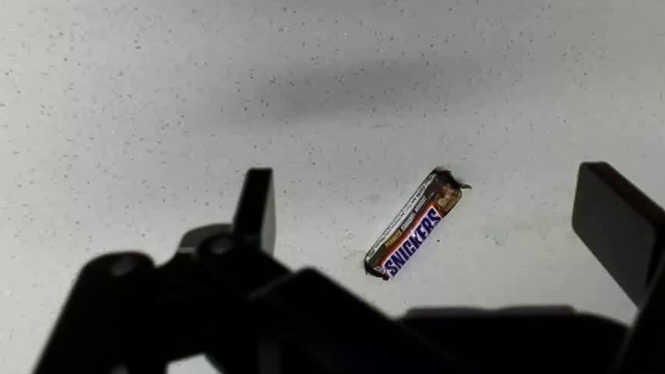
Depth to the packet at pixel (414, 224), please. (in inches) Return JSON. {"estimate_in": 19.5}
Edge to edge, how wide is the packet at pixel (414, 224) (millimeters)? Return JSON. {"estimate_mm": 33}
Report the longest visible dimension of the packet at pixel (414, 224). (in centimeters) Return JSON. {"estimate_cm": 12.0}
